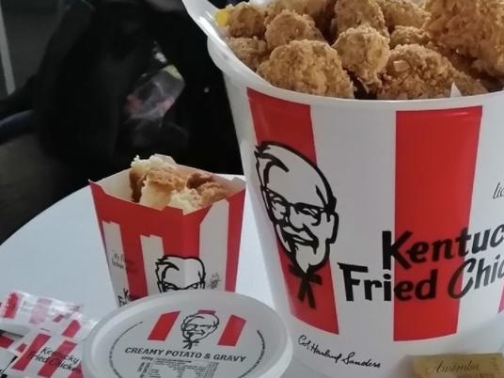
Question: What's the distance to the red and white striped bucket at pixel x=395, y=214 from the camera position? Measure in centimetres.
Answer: around 74.3 centimetres

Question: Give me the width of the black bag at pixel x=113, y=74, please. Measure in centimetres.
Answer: around 28.0 centimetres

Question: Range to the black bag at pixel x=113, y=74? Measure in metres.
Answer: around 1.551 metres

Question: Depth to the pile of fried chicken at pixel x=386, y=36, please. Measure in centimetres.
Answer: around 77.8 centimetres

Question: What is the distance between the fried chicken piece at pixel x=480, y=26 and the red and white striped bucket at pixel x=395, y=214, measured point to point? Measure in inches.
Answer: around 4.7 inches

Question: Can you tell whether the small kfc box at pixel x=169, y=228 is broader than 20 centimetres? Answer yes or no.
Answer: no

